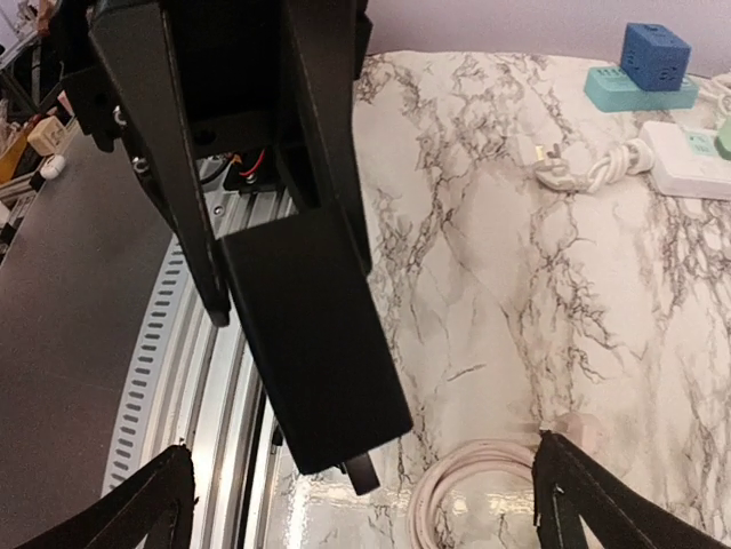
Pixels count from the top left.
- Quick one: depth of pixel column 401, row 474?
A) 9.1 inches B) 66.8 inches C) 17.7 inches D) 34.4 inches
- A
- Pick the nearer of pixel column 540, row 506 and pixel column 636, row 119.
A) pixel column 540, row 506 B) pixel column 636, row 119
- A
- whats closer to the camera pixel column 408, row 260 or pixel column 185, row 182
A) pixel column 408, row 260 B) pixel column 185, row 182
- B
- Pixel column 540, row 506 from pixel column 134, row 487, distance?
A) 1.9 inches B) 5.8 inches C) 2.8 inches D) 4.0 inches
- D
